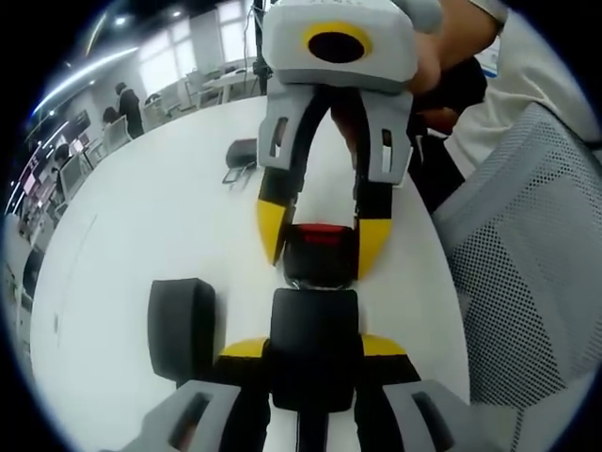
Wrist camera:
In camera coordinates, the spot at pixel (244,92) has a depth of 75.8 inches.
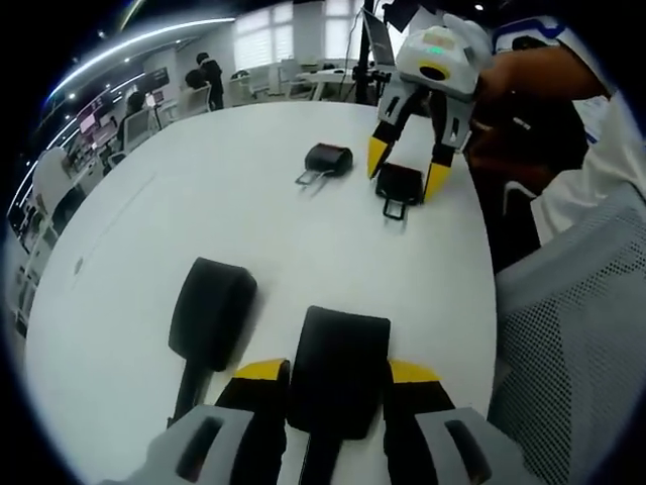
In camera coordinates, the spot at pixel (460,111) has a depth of 5.9 inches.
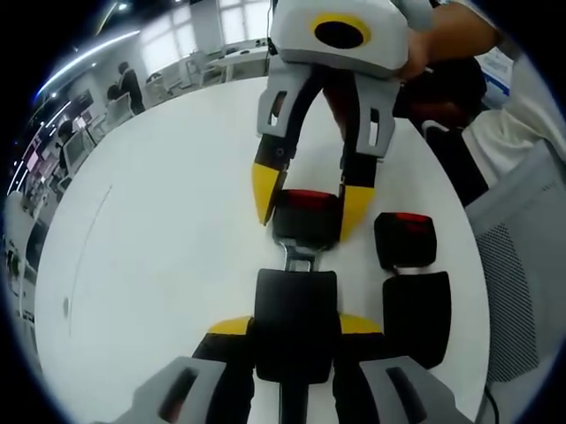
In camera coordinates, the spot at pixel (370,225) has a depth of 6.4 inches.
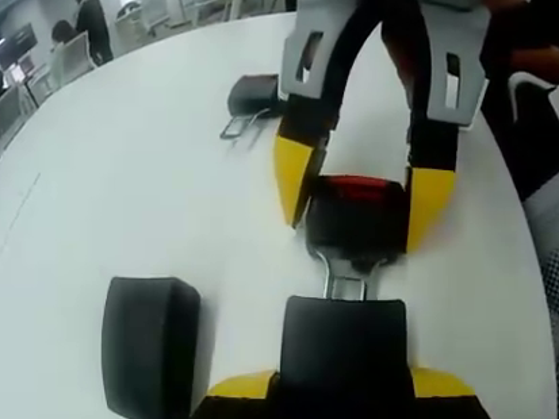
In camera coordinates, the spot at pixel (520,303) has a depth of 4.4 inches.
